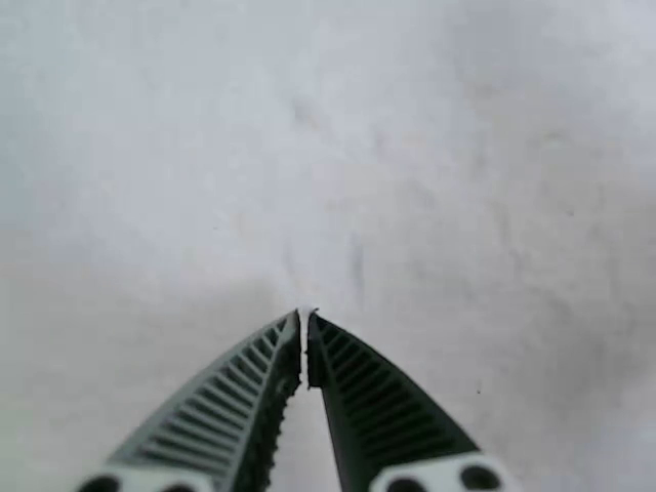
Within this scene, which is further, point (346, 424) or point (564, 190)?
point (564, 190)

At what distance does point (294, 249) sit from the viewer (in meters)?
0.134

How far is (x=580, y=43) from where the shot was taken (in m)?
0.136

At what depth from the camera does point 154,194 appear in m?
0.133

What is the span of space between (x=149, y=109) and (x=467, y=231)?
99 mm

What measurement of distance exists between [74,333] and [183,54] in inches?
3.37

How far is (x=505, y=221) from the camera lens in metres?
0.136

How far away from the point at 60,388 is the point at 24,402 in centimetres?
1.1

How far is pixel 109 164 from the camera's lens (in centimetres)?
13.3

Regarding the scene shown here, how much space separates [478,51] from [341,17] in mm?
41

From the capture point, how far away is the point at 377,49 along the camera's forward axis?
135mm

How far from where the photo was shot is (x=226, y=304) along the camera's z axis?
0.133 m

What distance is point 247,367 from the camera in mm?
102

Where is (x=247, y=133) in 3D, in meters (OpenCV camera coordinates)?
(-0.023, -0.033, 0.134)

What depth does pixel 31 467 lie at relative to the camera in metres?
0.132

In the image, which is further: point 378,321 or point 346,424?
point 378,321

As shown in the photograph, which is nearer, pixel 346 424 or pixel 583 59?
pixel 346 424

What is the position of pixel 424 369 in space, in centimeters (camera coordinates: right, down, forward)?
(2.8, 3.6, 13.6)

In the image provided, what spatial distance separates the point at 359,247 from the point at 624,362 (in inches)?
3.36

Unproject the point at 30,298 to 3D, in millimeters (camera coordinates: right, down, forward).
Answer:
(-85, 15, 132)

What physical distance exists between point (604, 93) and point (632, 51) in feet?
0.052
